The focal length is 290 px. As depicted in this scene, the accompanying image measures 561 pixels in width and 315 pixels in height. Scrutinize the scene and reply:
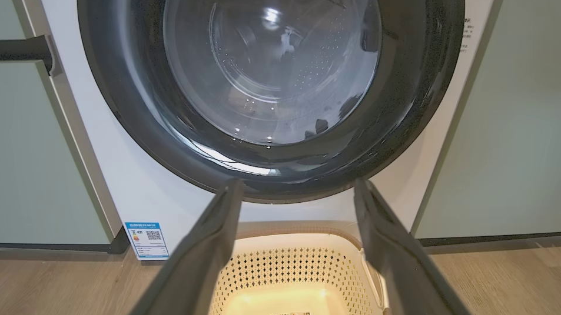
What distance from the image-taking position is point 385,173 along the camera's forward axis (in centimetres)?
51.6

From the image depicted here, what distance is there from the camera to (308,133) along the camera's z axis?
47.9 centimetres

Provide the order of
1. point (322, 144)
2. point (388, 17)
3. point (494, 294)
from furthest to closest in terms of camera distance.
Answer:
point (494, 294), point (322, 144), point (388, 17)

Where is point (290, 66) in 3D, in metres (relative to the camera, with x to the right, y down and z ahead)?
(0.016, -0.139, 0.430)

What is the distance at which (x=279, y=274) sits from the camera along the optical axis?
2.010 ft

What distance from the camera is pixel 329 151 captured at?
0.469 m

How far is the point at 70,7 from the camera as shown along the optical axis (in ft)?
1.184

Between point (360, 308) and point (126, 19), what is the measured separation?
0.582 m

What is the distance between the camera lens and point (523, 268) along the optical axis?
0.656m

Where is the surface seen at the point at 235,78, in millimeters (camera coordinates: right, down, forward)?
(-70, -122, 445)

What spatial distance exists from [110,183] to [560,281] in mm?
1006

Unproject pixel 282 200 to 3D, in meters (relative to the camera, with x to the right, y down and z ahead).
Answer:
(0.005, 0.076, 0.503)

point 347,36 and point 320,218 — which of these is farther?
point 320,218

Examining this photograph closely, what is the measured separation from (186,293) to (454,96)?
48.4 centimetres

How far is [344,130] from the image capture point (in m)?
0.454

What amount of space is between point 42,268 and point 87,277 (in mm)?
129

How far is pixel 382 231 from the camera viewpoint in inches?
2.94

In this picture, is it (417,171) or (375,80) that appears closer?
(375,80)

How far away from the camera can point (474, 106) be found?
440 millimetres

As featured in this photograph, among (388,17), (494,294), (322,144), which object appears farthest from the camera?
(494,294)

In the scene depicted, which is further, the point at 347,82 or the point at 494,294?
the point at 494,294

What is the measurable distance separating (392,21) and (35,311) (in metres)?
0.861

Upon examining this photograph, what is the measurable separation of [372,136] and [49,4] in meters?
0.470
